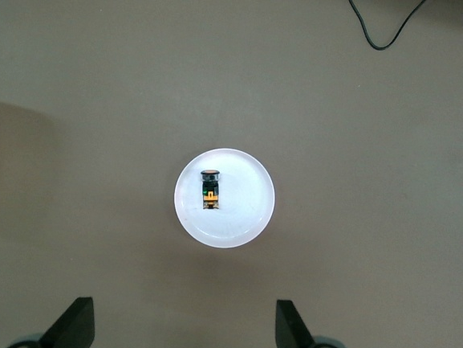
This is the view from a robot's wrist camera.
Are my fingertips within 100 cm of the plate at <242, 214>?

yes

